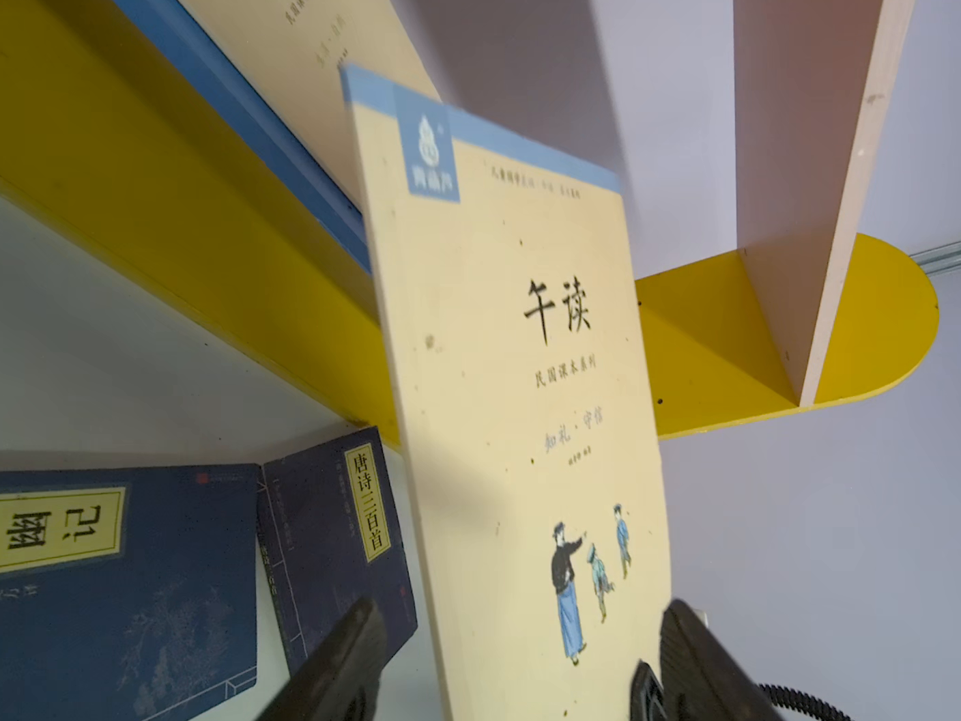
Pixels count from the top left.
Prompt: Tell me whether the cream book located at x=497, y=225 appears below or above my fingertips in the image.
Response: In the image, the cream book located at x=497, y=225 is above the fingertips.

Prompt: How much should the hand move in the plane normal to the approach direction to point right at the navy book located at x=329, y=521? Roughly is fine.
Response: Go 16 cm left and 19 cm down.

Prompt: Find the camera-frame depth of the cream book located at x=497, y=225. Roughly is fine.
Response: 15 cm or so.

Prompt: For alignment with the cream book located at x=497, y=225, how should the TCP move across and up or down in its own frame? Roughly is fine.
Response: Shift 1 cm left and 6 cm up.

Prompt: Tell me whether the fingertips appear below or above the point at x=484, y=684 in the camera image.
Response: The fingertips appear above the point at x=484, y=684 in the camera image.

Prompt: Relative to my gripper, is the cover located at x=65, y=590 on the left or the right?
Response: Left, judging by the image.

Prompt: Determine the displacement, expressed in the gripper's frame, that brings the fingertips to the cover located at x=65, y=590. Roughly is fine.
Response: The gripper should go 21 cm left, 10 cm down and 8 cm forward.

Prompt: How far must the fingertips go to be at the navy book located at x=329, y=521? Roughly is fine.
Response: 33 cm.

